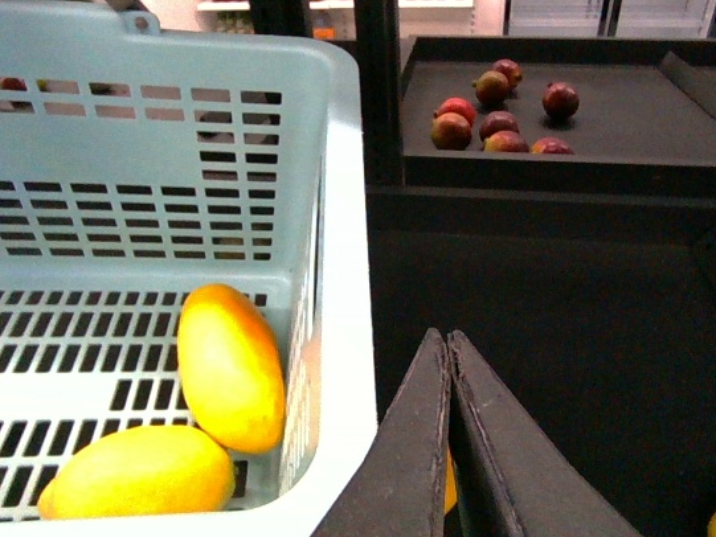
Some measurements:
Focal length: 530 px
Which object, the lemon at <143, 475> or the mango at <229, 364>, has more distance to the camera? the mango
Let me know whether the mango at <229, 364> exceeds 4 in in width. no
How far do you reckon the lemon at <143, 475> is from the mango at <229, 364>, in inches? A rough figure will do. roughly 3 in
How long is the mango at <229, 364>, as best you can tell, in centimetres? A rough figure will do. roughly 11 cm
